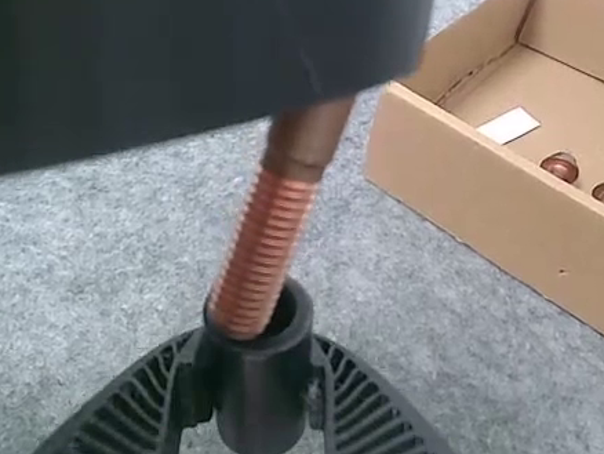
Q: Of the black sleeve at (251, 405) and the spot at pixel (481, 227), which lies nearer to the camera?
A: black sleeve at (251, 405)
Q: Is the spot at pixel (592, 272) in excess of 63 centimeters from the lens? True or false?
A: False.
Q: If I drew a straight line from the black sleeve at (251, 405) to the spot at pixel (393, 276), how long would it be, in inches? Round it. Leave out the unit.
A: 8
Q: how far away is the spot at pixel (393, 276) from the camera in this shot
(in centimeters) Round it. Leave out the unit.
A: 32
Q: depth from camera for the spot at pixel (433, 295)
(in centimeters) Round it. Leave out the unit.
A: 31
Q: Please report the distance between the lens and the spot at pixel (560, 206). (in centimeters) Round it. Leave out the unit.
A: 28
